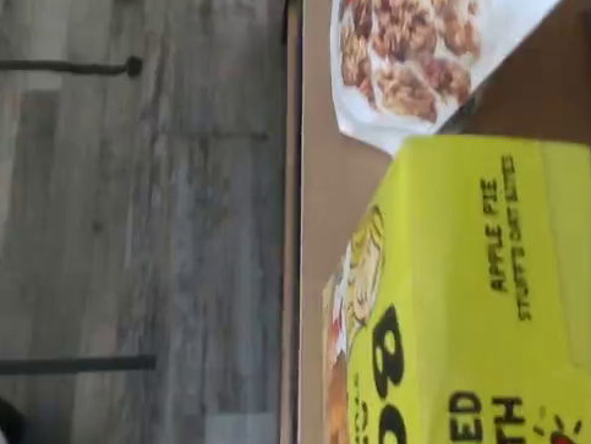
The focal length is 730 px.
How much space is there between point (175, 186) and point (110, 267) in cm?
15.0

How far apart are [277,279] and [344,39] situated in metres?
0.76

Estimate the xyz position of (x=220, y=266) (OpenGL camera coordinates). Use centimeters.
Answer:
(-10.7, -6.3, -106.5)

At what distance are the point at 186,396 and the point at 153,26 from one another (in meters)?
0.59

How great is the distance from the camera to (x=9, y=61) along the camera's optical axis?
117.8 centimetres

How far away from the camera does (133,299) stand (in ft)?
3.43

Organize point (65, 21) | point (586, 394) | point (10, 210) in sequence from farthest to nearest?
1. point (65, 21)
2. point (10, 210)
3. point (586, 394)

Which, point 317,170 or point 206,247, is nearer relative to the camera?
point 317,170

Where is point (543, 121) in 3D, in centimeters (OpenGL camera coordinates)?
(12.0, 4.9, -35.2)

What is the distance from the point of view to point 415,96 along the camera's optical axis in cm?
28.8

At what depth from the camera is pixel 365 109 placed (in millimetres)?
315

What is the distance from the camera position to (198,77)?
117.4 centimetres

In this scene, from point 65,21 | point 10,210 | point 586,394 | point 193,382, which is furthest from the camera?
point 65,21

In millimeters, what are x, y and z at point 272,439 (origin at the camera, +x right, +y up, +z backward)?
(-31, -289, -984)

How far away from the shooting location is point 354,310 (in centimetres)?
22.5

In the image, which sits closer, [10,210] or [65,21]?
[10,210]

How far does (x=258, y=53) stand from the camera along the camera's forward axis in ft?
3.92

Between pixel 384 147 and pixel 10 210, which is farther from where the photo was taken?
pixel 10 210

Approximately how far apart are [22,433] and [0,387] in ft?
0.31

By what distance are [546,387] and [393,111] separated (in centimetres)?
16.8

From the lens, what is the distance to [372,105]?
0.31 meters

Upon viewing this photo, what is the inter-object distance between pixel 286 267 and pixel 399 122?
701 mm

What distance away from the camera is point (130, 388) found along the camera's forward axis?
1002mm
